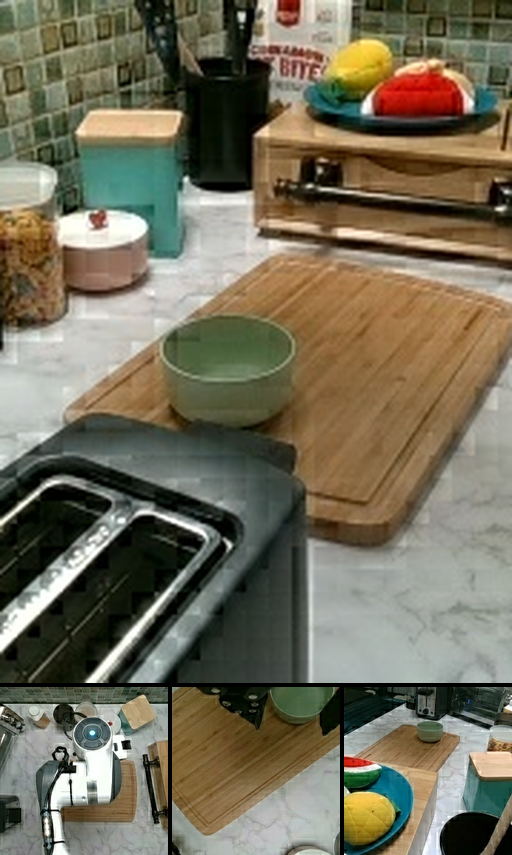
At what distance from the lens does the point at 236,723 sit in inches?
17.62

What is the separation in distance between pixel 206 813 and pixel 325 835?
23.9 centimetres

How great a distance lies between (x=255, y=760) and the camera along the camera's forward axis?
1.433ft

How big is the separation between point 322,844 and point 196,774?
28.6 centimetres

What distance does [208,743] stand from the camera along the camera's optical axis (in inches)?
17.54

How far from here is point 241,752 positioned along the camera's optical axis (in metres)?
0.44

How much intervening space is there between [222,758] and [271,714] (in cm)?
13.7

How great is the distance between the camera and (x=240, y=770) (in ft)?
1.43

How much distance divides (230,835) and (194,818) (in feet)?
0.26

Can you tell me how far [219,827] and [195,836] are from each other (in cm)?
6.0

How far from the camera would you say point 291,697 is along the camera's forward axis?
44.0 cm

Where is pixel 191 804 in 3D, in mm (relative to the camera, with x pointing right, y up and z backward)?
(-131, -68, -433)

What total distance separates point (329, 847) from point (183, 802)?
303mm

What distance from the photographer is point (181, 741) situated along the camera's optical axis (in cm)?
44.9

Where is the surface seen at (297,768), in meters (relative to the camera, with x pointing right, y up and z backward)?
(0.081, 0.005, -0.432)

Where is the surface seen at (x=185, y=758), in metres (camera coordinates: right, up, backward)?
(-0.146, 0.025, -0.444)

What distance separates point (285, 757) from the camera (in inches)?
17.11

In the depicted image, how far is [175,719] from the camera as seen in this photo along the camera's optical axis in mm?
455
